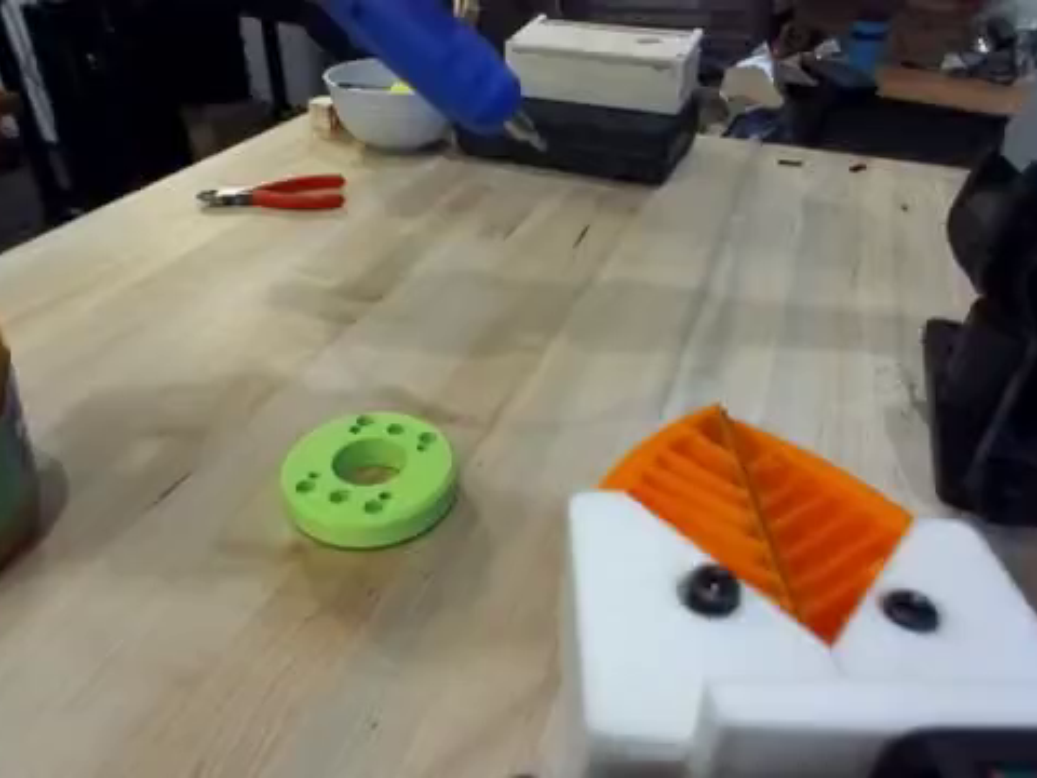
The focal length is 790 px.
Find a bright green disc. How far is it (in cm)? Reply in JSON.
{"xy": [368, 476], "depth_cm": 41.8}
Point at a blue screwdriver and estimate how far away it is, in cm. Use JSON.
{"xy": [435, 52], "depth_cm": 37.7}
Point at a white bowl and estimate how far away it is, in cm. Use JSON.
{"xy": [396, 122], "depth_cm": 80.7}
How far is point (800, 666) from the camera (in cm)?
9.7
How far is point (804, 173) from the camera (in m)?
0.832
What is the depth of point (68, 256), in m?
0.630
